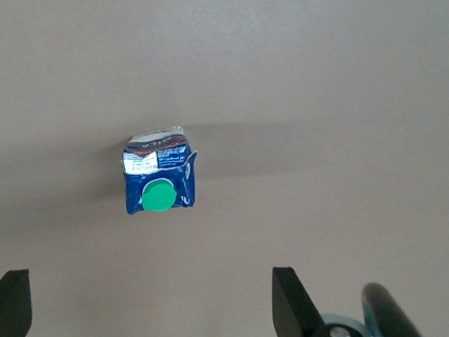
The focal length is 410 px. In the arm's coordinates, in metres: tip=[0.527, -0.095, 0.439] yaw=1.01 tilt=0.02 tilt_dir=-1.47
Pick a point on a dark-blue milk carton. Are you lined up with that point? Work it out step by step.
Dark-blue milk carton: at (158, 160)
Where the gripper would land: (169, 154)
Error right in the picture ≈ -0.012 m
Error up in the picture ≈ -0.006 m
Picture right, in the arm's axes = (cos(yaw), sin(yaw)) = (cos(1.01), sin(1.01)) = (0.532, 0.847)
Picture up, in the arm's axes = (-sin(yaw), cos(yaw)) = (-0.847, 0.532)
Move = error right · picture right + error up · picture up = -0.012 · (0.532, 0.847) + (-0.006) · (-0.847, 0.532) = (-0.001, -0.013) m
Target = tip + move = (0.527, -0.095) + (-0.001, -0.013) = (0.526, -0.108) m
Length of the move = √((-0.001)² + (-0.013)²) = 0.013 m
Lined up (within 0.02 m)? 0.013 < 0.02, so yes
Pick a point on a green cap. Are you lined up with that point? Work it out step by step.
Green cap: at (158, 192)
Where the gripper would land: (169, 154)
Error right in the picture ≈ -0.012 m
Error up in the picture ≈ -0.037 m
Picture right, in the arm's axes = (cos(yaw), sin(yaw)) = (cos(1.01), sin(1.01)) = (0.532, 0.847)
Picture up, in the arm's axes = (-sin(yaw), cos(yaw)) = (-0.847, 0.532)
Move = error right · picture right + error up · picture up = -0.012 · (0.532, 0.847) + (-0.037) · (-0.847, 0.532) = (0.025, -0.030) m
Target = tip + move = (0.527, -0.095) + (0.025, -0.030) = (0.552, -0.125) m
Length of the move = √(0.025² + (-0.030)²) = 0.039 m
Lined up (within 0.02 m)? 0.039 ≥ 0.02, so no
